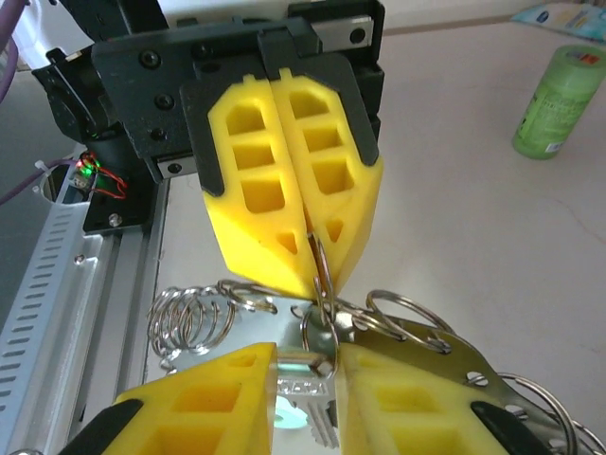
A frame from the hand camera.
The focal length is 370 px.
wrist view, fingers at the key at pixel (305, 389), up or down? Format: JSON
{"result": "down"}
